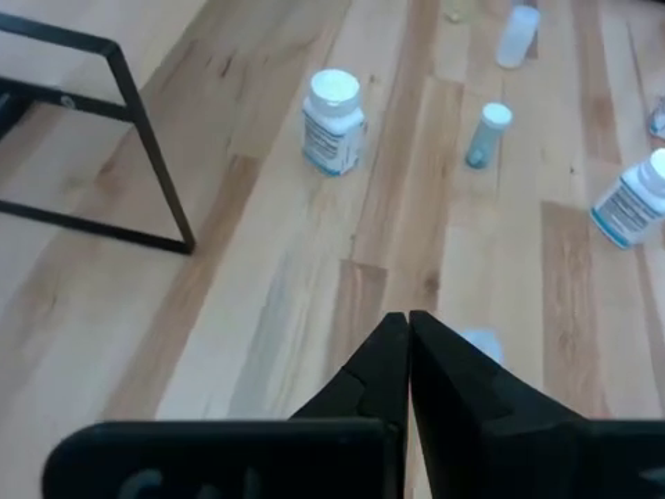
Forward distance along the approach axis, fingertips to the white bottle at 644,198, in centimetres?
Close to 26 centimetres.
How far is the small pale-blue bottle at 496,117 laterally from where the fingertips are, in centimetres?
Should be 10 centimetres right.
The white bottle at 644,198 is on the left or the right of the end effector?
Pretty sure it's right.
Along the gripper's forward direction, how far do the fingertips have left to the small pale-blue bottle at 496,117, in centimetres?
The small pale-blue bottle at 496,117 is 31 centimetres ahead.
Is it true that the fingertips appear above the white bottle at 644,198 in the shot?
No.
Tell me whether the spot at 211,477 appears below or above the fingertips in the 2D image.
In the 2D image, the spot at 211,477 is below the fingertips.
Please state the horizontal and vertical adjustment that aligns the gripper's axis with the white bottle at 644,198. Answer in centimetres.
Shift 22 centimetres right and 3 centimetres down.
